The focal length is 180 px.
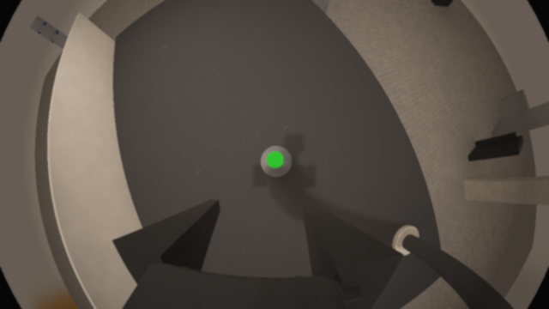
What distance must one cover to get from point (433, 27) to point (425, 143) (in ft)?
5.025

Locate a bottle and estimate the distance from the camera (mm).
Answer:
[276, 161], 324 mm

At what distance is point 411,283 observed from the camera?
0.381 metres

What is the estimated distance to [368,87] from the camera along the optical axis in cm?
45.8

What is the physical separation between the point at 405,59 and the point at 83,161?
6.608ft

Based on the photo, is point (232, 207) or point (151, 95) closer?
point (232, 207)

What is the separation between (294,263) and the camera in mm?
419

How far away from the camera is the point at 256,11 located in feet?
1.671

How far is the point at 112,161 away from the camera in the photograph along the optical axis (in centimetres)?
46.2

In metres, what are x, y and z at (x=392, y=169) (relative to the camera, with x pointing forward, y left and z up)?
(0.430, -0.321, -0.041)

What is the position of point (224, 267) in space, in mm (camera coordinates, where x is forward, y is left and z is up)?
(427, 137, -309)

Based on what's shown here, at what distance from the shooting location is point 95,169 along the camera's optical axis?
37.3 cm

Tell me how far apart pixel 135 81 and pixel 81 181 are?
1.319 feet

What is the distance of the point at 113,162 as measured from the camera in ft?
1.527

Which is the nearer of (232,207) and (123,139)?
(232,207)

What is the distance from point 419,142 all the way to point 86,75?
191.2 centimetres

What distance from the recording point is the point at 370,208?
1.389ft

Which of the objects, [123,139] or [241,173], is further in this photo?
[123,139]
